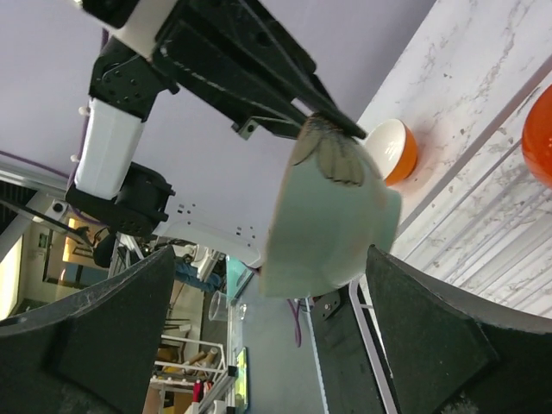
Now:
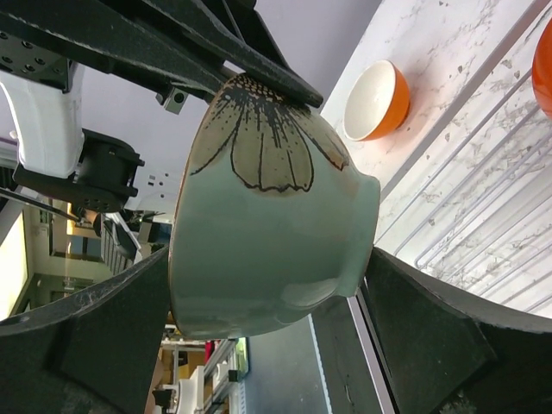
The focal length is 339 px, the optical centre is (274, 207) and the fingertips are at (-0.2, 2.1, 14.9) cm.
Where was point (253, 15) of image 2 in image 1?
[314, 77]
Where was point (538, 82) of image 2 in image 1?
[527, 149]
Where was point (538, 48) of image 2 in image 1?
[525, 124]
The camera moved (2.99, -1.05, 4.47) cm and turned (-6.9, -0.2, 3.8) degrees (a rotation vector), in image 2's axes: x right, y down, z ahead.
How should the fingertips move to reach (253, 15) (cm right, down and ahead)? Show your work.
In image 1: (314, 77)
Lens distortion: small
Without the rotation = (314, 77) rotated by (6.9, 0.2, -3.8) degrees = (307, 25)
Disparity in x = 307 - 253 = 54 px
Pixels from centre = 307 - 274 = 33 px
Depth = (focal length * move right - pixels from centre * move ahead) / disparity = (339 * 2.99 - 33 * 4.47) / 54 = (1013.61 - 147.51) / 54 = 866.1 / 54 = 16.0 cm
Right of the camera = (x - centre x) * depth / focal length = (253 - 274) * 16.0 / 339 = -1.0 cm
Down from the camera = (y - centre y) * depth / focal length = (15 - 207) * 16.0 / 339 = -9.1 cm
From the fingertips = (right, down, depth) - fingertips = (-1.0, -9.1, 16.0) - (-0.2, 2.1, 14.9) = (-0.8, -11.2, 1.1) cm
Would closing now pinch that exact spot? no
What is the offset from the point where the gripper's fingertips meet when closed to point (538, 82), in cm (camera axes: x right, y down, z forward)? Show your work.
In image 1: (527, 149)
Lens distortion: small
Without the rotation = (527, 149) rotated by (6.9, 0.2, -3.8) degrees = (531, 88)
Disparity in x = 531 - 538 = -7 px, too small to triangulate
Estimated depth ~ 21.8 cm
Right of the camera ~ 17.2 cm
Down from the camera ~ -8.2 cm
From the fingertips = (right, down, depth) - fingertips = (17.2, -8.2, 21.8) - (-0.2, 2.1, 14.9) = (17.4, -10.3, 6.9) cm
Would closing now pinch that exact spot? no
